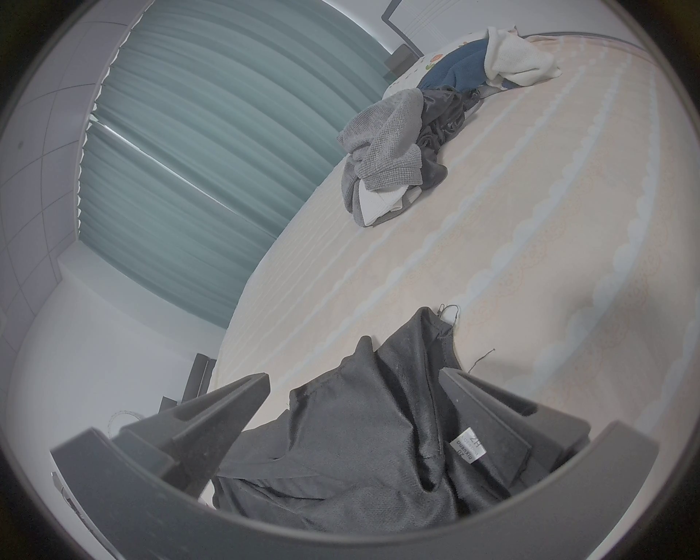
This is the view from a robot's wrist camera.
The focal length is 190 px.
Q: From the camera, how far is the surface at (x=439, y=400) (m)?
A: 0.10 m
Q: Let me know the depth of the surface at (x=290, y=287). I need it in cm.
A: 47 cm
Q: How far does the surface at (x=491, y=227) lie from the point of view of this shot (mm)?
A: 142 mm
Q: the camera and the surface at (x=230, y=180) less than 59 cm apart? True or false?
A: false
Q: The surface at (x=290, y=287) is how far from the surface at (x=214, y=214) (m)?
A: 1.46 m
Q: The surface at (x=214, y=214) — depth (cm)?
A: 135 cm
